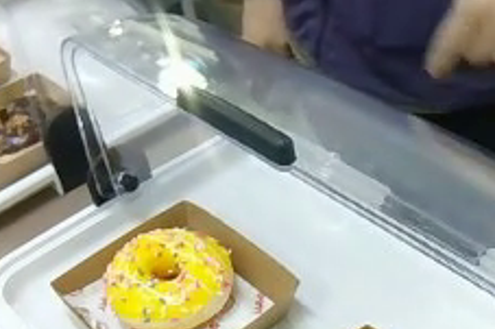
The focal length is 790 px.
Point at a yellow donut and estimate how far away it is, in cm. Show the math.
Location: (171, 277)
Edge pixels: (107, 282), (232, 282)
Size in the image = 232 - 107 = 125 px
Actual size: about 8.9 cm
Depth = focal length * actual size / size in the image = 790 * 8.9 / 125 = 56.2 cm
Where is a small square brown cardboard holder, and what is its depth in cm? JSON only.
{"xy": [254, 262], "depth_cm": 57.1}
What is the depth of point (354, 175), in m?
0.36
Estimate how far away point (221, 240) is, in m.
0.60
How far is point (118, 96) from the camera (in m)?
0.59
